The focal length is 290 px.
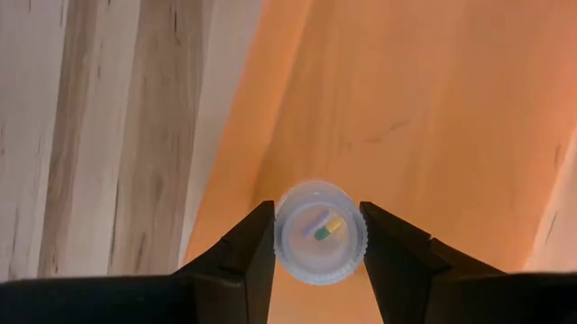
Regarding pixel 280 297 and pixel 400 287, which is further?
pixel 280 297

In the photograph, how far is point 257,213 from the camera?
0.09 meters

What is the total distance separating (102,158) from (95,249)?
0.06 m

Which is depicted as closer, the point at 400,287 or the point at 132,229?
the point at 400,287

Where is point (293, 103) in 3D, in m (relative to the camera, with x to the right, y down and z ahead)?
(0.000, -0.035, 0.172)

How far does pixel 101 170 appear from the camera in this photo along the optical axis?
17.7 centimetres

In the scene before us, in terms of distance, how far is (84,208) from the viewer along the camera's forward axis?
0.584 feet

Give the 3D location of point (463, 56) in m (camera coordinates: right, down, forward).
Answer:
(0.099, -0.062, 0.168)

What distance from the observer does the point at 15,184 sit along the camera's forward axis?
0.18 meters

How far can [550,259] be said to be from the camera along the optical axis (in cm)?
16.9

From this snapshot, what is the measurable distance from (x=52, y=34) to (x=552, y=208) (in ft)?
1.03

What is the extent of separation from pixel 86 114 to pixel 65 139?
2.0cm

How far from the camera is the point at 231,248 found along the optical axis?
70 millimetres

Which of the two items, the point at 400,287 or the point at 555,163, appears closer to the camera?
the point at 400,287

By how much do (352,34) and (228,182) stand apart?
114mm

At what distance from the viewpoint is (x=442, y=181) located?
6.69 inches

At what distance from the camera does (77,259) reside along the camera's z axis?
179 mm

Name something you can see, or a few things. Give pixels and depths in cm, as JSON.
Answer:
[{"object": "shallow orange plastic basket", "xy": [433, 107], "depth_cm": 16.9}, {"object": "small translucent pill bottle", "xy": [321, 231], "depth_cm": 9.3}]
